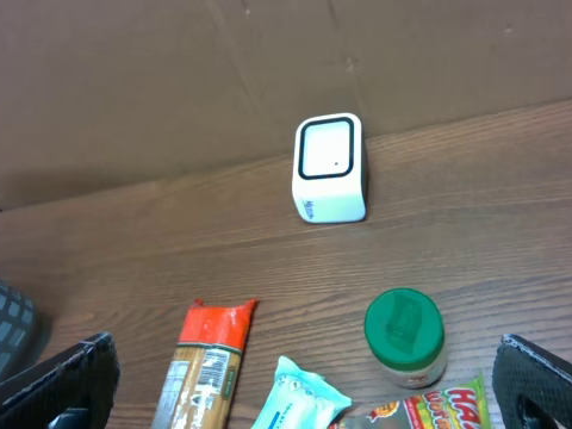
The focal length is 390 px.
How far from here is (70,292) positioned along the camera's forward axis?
618mm

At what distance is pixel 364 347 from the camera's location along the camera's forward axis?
0.403 meters

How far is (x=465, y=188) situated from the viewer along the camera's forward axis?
472mm

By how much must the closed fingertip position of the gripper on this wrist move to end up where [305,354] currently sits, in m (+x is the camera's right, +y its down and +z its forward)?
(0.018, 0.118, 0.327)

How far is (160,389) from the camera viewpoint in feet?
1.514

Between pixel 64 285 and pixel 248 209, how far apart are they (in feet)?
1.063

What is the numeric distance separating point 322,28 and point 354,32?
4.0 cm

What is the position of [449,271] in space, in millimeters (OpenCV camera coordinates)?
(181, 62, 417)

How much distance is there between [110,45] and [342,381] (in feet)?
1.668

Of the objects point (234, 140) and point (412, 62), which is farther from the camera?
point (234, 140)

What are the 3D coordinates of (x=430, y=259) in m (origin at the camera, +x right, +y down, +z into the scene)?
(0.166, 0.051, 0.434)

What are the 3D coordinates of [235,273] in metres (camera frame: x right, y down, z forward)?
(-0.067, 0.079, 0.523)

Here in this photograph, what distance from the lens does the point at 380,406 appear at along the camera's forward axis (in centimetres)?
34.0

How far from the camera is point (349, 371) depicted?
1.294ft

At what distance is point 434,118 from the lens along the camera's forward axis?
1.796 ft

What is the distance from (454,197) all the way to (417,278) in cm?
12.0

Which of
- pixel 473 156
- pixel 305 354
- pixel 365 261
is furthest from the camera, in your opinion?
pixel 473 156

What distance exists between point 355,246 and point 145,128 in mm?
388

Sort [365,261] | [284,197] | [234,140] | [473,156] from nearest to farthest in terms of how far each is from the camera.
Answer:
[365,261], [473,156], [284,197], [234,140]

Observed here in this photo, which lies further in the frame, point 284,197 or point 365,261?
point 284,197

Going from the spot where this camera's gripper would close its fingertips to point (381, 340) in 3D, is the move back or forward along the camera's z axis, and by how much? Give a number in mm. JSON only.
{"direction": "forward", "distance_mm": 223}

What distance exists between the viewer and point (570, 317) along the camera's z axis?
348 millimetres

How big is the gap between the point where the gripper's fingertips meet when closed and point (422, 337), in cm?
24.6

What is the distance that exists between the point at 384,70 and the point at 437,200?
184 millimetres

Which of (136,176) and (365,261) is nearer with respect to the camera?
(365,261)

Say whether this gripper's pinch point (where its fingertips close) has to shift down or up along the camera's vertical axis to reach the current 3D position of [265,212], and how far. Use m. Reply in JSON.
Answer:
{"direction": "up", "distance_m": 0.037}

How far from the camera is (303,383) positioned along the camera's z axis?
1.209 feet
